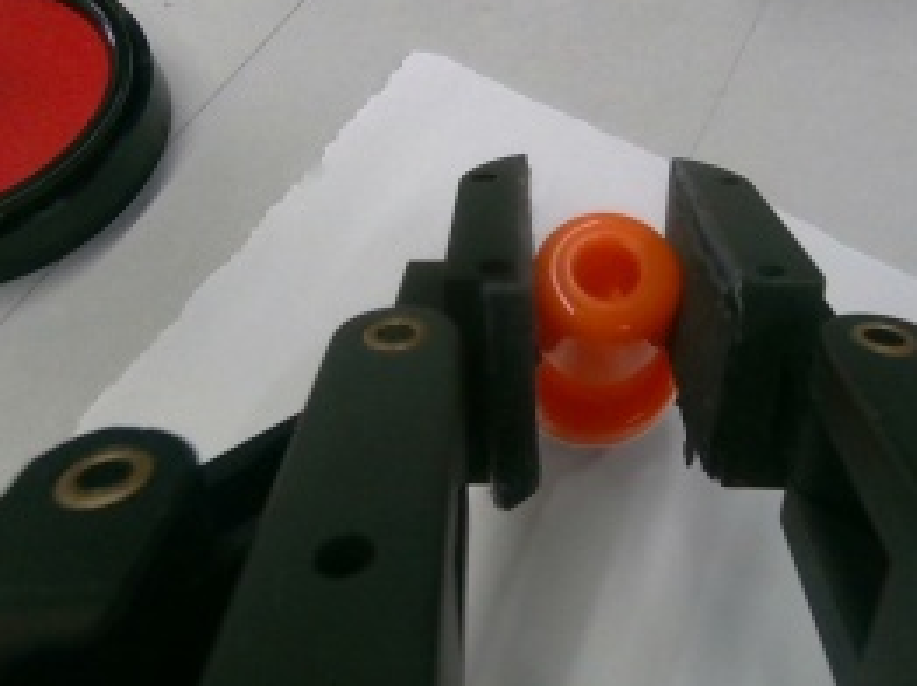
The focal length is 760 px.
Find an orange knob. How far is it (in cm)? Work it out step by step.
Position in the image: (603, 260)
Edges: (607, 215), (607, 442)
Apparent size = 442 - 215 = 227 px
Actual size: about 3.1 cm
Distance from the camera = focal length * actual size / apparent size = 760 * 3.1 / 227 = 10.4 cm
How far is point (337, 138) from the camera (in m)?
0.15
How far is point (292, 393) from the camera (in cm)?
12.2
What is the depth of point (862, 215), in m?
0.15
